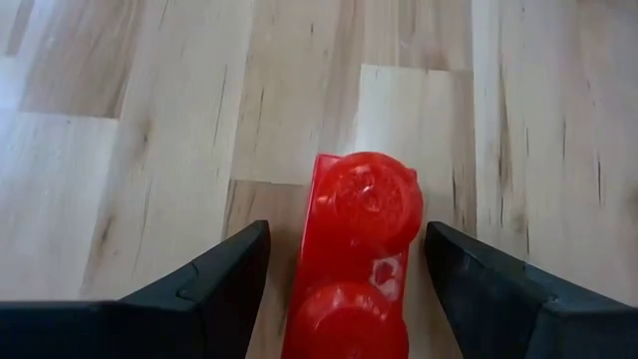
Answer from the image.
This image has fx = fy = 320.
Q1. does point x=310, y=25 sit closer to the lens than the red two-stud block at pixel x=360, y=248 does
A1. No

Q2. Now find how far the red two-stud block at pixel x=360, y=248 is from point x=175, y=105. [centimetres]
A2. 8.6 cm

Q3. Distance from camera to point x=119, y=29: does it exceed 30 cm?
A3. No

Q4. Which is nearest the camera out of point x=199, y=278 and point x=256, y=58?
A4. Point x=199, y=278

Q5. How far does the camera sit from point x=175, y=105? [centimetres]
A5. 11.8 cm

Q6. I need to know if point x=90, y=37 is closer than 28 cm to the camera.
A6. Yes

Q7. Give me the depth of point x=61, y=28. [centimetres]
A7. 12.3 cm

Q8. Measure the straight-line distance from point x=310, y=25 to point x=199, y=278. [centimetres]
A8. 10.3 cm

